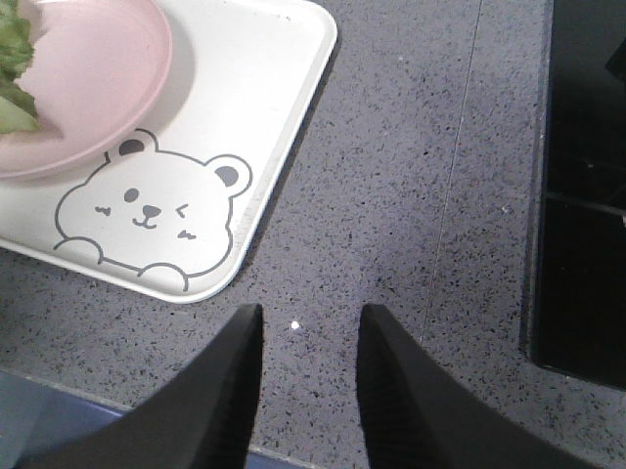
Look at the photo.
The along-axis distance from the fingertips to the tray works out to 17.8 cm.
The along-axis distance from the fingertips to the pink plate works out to 26.9 cm.
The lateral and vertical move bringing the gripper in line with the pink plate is 15.5 cm left and 4.1 cm up.
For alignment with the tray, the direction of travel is left.
